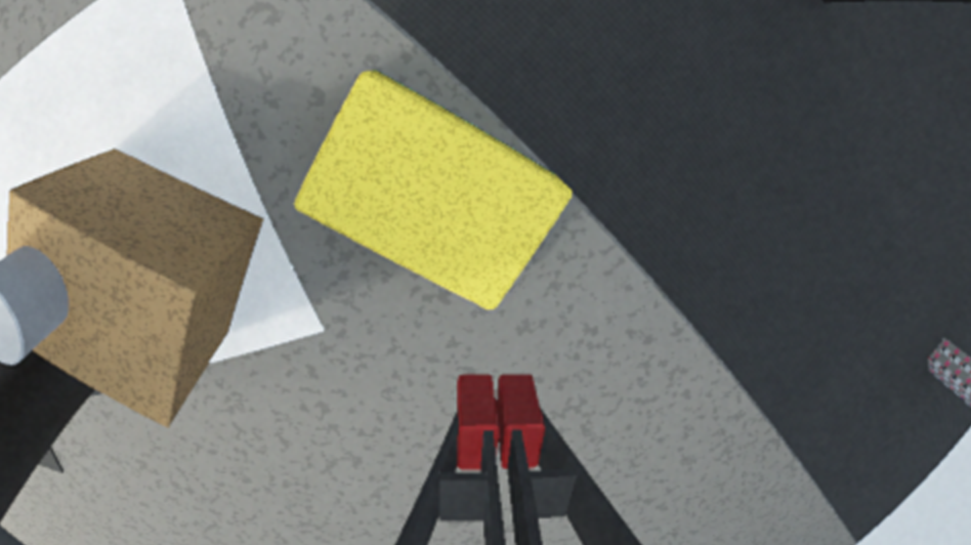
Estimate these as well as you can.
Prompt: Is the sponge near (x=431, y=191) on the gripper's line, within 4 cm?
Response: Yes

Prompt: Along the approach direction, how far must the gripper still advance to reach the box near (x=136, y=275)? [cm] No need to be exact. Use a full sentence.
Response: The gripper's remaining advance to be level with the box near (x=136, y=275) is 6 cm.

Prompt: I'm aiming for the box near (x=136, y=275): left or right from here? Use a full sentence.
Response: To grasp the box near (x=136, y=275), the jaws have to slide left.

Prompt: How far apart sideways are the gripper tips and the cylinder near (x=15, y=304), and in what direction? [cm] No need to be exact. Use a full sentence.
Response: The lateral offset of the cylinder near (x=15, y=304) from the gripper fingertips is 16 cm left.

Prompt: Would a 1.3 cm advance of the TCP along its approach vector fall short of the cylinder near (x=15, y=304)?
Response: Yes

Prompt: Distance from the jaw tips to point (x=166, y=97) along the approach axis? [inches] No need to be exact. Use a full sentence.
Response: Along the tool axis, point (x=166, y=97) sits beyond the tool tip by 6 in.

